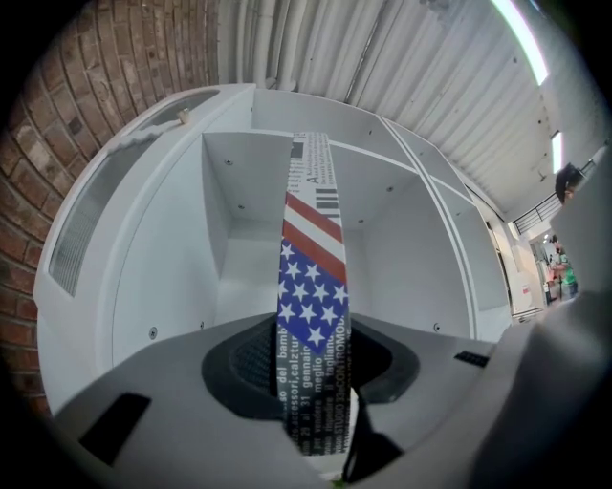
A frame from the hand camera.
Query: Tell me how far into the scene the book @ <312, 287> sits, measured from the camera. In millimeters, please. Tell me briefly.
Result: I'd say 77 millimeters.
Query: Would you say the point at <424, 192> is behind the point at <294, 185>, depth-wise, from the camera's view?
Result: yep
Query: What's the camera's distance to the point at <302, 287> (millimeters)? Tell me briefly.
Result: About 77 millimeters.
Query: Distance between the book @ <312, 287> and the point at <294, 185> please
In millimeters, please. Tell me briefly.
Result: Roughly 71 millimeters.
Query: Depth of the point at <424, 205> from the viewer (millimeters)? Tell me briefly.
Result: It's 216 millimeters away.
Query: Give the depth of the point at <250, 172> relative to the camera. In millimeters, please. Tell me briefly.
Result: 237 millimeters from the camera.
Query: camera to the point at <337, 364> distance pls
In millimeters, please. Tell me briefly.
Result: It's roughly 61 millimeters from the lens.
